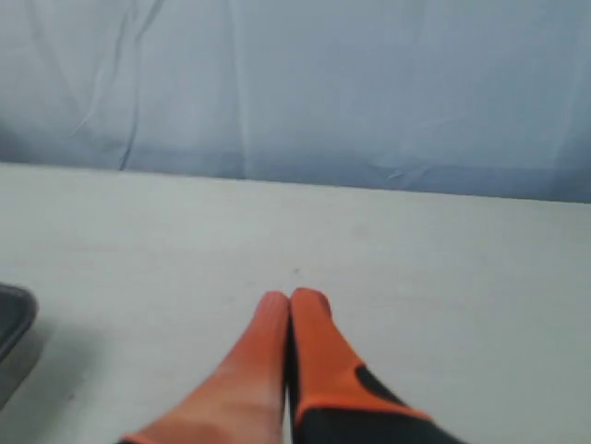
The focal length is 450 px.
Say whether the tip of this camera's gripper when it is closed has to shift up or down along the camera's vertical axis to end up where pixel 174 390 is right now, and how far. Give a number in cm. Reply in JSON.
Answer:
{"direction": "down", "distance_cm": 14.4}

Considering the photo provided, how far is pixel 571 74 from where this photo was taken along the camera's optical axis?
0.572m

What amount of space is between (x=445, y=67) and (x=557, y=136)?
0.191m

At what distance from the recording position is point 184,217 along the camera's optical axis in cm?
63.9

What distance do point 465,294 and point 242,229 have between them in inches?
11.38

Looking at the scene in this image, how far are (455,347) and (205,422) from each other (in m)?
0.452

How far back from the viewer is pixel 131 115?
692 millimetres

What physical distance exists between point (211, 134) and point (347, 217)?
24.4cm

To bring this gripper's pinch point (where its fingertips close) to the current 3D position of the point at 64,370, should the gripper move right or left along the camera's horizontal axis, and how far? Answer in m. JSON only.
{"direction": "left", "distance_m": 0.225}

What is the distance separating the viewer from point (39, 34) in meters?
0.628

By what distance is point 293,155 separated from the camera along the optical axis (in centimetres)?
70.0

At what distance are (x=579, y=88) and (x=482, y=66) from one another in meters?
0.127

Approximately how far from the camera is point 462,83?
1.956 feet

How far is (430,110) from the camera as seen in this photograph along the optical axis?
0.625m

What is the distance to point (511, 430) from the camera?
1.295 ft

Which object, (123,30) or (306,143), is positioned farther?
(306,143)

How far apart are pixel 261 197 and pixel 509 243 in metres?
0.339

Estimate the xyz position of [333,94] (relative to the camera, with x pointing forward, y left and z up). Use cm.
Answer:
(62.9, -5.5, 14.8)

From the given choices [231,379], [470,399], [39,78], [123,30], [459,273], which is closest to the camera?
[231,379]

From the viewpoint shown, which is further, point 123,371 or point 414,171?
point 414,171

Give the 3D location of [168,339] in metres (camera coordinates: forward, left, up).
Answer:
(0.477, 0.131, -0.142)

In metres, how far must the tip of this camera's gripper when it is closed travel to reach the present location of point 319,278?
0.426

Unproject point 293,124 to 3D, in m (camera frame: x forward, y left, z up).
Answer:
(0.666, 0.002, 0.114)

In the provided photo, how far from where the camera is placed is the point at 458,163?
26.46 inches

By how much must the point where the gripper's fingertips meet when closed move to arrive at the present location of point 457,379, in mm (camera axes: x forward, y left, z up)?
(314, -155, -135)

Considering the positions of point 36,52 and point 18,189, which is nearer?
point 36,52

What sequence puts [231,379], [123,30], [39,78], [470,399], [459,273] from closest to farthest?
[231,379], [470,399], [459,273], [123,30], [39,78]
